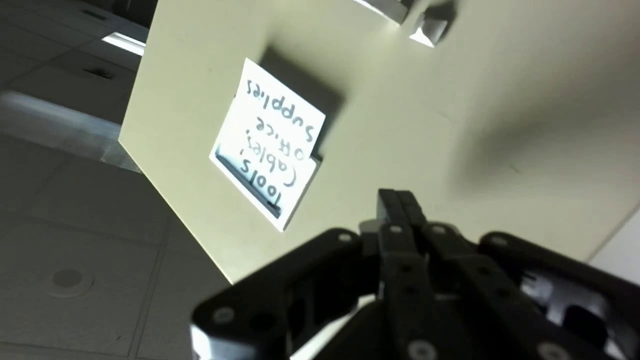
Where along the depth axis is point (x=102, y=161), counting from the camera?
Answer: I'd say 70 in.
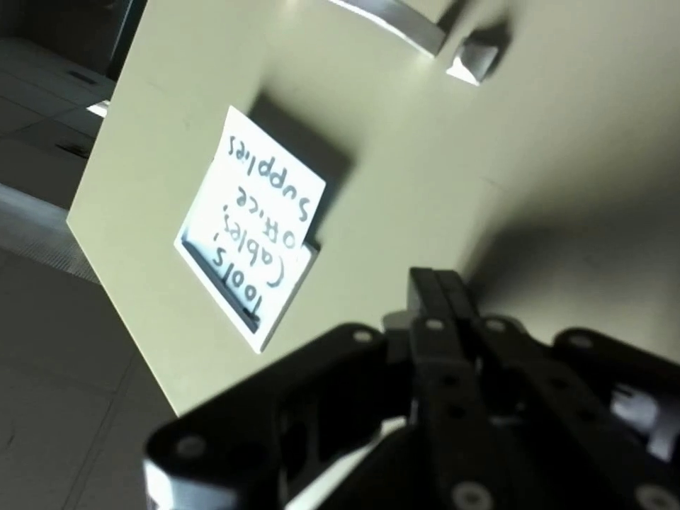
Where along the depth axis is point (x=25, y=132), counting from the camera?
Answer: I'd say 95 in.
